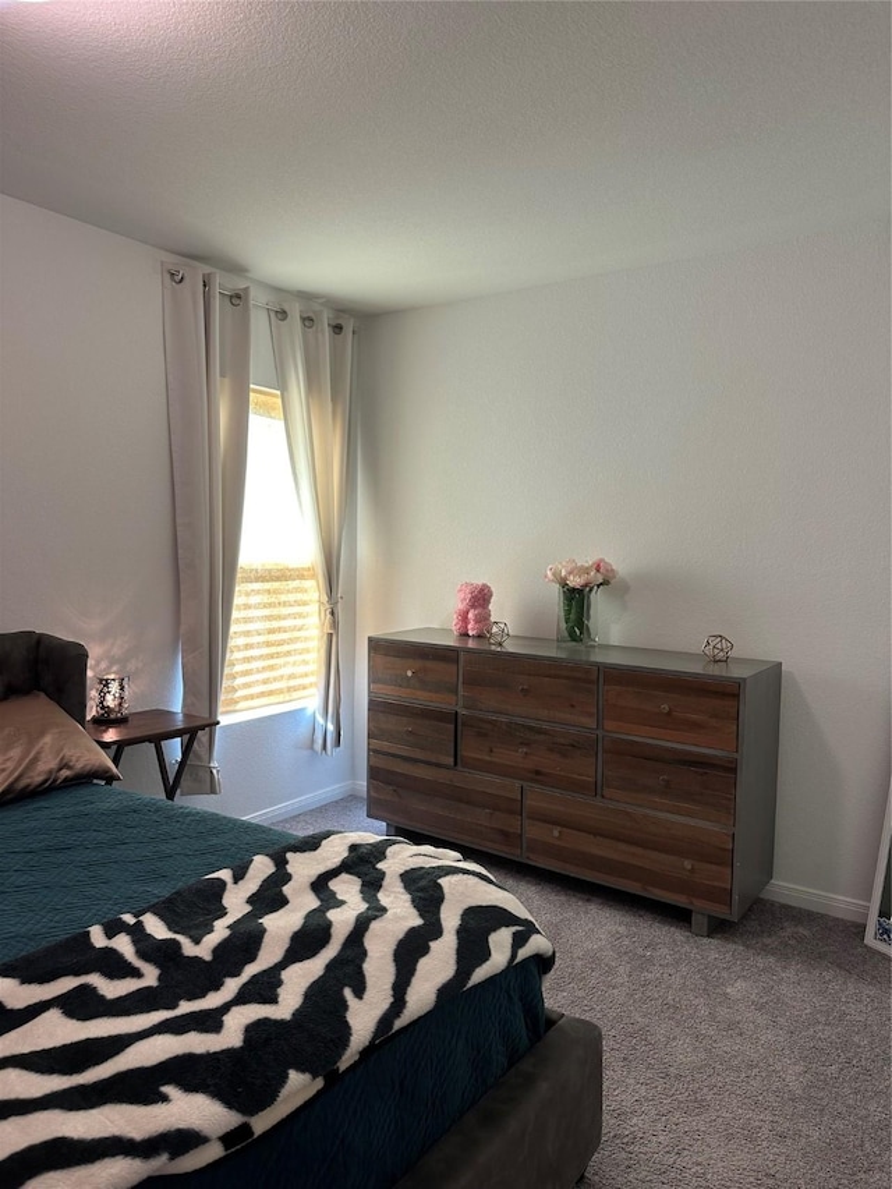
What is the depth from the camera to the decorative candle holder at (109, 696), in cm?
330.1
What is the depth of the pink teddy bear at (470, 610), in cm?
395.1
